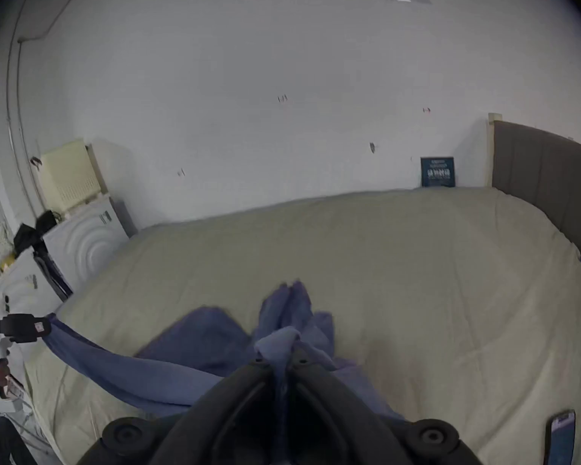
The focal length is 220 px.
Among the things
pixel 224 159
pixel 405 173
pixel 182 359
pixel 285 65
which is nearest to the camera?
pixel 182 359

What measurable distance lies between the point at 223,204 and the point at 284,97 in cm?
61.8

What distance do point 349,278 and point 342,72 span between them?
0.824m

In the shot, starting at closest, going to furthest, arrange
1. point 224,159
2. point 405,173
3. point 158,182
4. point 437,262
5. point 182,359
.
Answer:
point 182,359
point 437,262
point 405,173
point 224,159
point 158,182

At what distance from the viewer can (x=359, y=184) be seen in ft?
3.104

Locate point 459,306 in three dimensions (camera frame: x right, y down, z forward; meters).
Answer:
(0.298, 0.119, 0.286)

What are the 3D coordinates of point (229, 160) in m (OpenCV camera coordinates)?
(-0.292, -0.356, 0.998)

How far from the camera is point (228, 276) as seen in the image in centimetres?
52.8

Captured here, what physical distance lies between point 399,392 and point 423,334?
10.4cm

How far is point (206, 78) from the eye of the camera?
80.7cm

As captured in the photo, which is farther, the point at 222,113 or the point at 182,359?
the point at 222,113

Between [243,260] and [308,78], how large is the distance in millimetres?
776

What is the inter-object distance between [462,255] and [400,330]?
0.264 m

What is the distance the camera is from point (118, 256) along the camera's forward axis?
0.912 meters

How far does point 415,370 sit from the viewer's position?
0.735ft

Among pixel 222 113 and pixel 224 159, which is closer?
pixel 222 113

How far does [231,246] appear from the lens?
68.6 centimetres

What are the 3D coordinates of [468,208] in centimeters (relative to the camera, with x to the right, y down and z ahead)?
(59.5, -10.0, 56.4)

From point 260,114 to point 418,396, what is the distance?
3.429ft

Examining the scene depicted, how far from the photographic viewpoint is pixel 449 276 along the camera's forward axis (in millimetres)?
351

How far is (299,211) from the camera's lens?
0.831 m

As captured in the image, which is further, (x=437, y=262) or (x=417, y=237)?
(x=417, y=237)

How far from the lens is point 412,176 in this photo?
87.5cm
